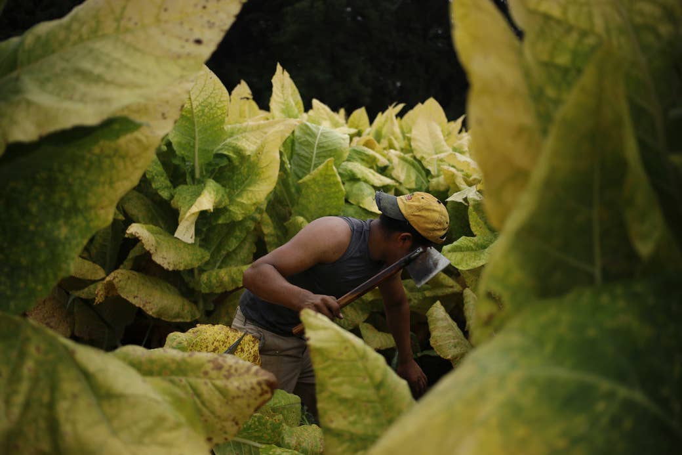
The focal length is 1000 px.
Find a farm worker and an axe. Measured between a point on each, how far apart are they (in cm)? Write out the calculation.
Farm worker: pixel (330, 280), depth ≈ 340.1 cm
Axe: pixel (410, 262), depth ≈ 338.1 cm
Gap across the image ≈ 27.9 cm
Depth gap = 340.1 − 338.1 = 2.0 cm
Distance = √(gap across the image² + depth gap²) = √(27.9² + 2.0²) = 28.0 cm
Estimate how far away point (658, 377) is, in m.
1.512
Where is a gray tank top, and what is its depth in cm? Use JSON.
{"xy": [317, 282], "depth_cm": 340.4}
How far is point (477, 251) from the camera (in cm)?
320.5
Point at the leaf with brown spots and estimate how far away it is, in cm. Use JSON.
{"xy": [203, 387], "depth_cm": 172.6}
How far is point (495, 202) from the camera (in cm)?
156.6
